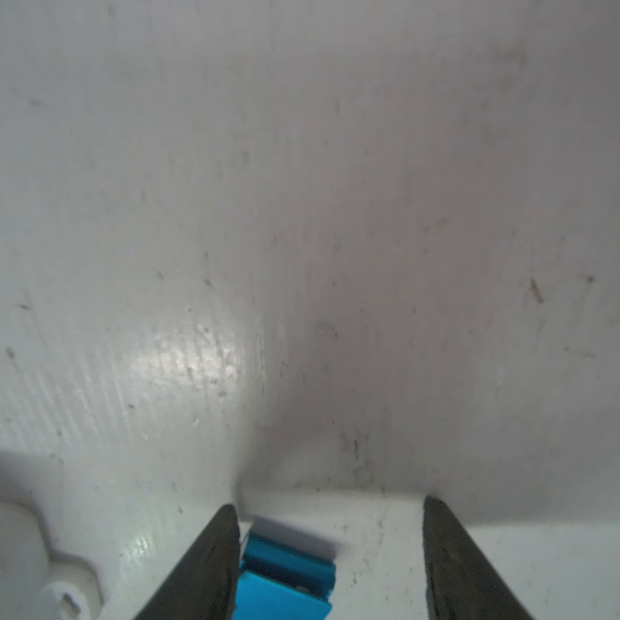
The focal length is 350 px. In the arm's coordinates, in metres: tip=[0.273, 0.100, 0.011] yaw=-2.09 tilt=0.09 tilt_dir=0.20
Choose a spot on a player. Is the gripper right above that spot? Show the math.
Player: pixel (281, 579)
Where the gripper would land: (304, 502)
Offset right in the image ≈ -0.006 m
Offset up in the image ≈ -0.016 m
Image right, in the arm's axes = (cos(yaw), sin(yaw)) = (cos(-2.09), sin(-2.09)) = (-0.496, -0.868)
Image up, in the arm's axes = (-sin(yaw), cos(yaw)) = (0.868, -0.496)
Move = offset right × image right + offset up × image up = -0.006 × (-0.496, -0.868) + (-0.016) × (0.868, -0.496) = (-0.011, 0.013) m
Target = tip + move = (0.273, 0.100) + (-0.011, 0.013) = (0.262, 0.113) m
Distance to move = √((-0.011)² + 0.013²) = 0.017 m
Lined up (within 0.02 m)? 0.017 < 0.02, so yes
